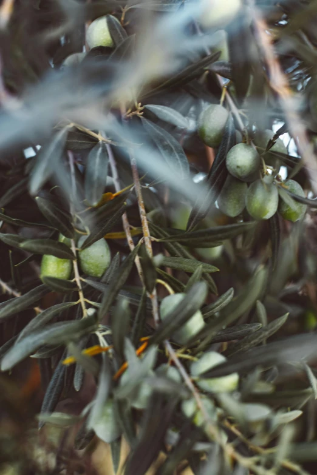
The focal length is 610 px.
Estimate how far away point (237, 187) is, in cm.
31.8
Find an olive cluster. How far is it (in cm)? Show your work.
Position in the image: (250, 172)
Endpoints: (205, 109), (291, 221)
Size in pixels = √((291 - 205)² + (221 - 109)²) = 141 px
True size ≈ 7.2 cm
Distance from the camera = focal length × true size / size in pixels = 610 × 7.2 / 141 = 31.1 cm
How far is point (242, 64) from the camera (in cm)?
30.1
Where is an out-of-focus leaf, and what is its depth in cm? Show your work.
Position in the image: (214, 178)
Endpoints: (192, 230), (232, 118)
Size in pixels = √((232 - 192)² + (230 - 118)²) = 119 px
True size ≈ 6.1 cm
Distance from the camera = focal length × true size / size in pixels = 610 × 6.1 / 119 = 31.3 cm
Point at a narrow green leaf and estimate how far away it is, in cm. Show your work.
Position in the image: (117, 282)
Endpoints: (99, 318), (137, 245)
Size in pixels = √((137 - 99)² + (318 - 245)²) = 82 px
True size ≈ 3.5 cm
Distance from the camera = focal length × true size / size in pixels = 610 × 3.5 / 82 = 26.0 cm
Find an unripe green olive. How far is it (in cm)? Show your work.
Position in the image: (189, 324)
Endpoints: (166, 296), (194, 335)
Size in pixels = √((194 - 166)² + (335 - 296)²) = 48 px
True size ≈ 1.9 cm
Distance from the camera = focal length × true size / size in pixels = 610 × 1.9 / 48 = 24.1 cm
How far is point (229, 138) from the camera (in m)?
0.318
